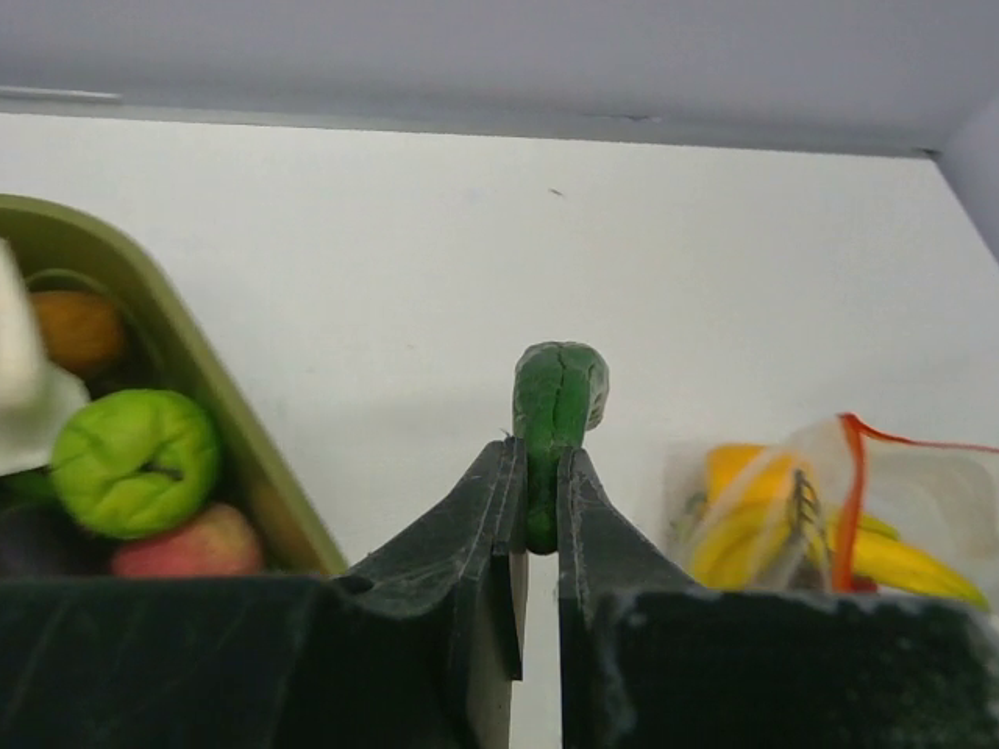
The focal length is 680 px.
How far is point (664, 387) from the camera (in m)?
0.582
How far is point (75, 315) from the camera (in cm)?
31.5
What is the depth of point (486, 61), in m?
0.634
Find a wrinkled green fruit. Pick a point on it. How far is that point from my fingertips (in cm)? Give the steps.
Where the fingertips would meet: at (544, 457), depth ≈ 14.9 cm
Wrinkled green fruit: at (136, 453), depth ≈ 28.9 cm
Ahead = object depth - fingertip depth = 28.9 - 14.9 = 14.0 cm
Right of the fingertips ≈ -18.0 cm
Down from the fingertips ≈ 1.4 cm
Straight-line distance = √(ahead² + right² + down²) = √(14.0² + (-18.0)² + 1.4²) = 22.8 cm
